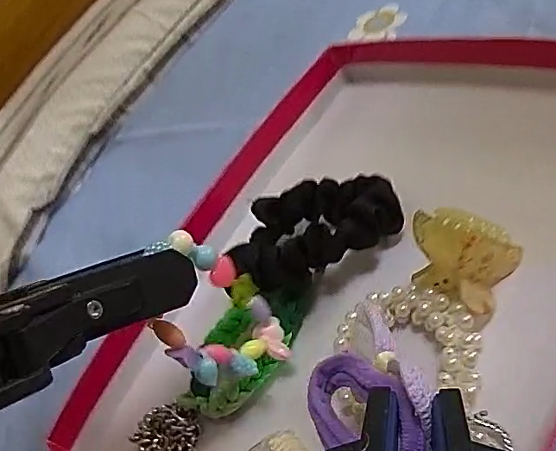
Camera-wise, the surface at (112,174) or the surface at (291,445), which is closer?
The surface at (291,445)
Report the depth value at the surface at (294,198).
~24.8cm
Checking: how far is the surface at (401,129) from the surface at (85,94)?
~39.3cm
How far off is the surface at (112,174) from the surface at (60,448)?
~27.4cm
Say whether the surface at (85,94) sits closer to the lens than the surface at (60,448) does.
No
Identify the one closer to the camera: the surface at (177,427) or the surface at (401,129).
The surface at (177,427)
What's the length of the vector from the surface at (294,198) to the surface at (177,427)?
~11.7cm
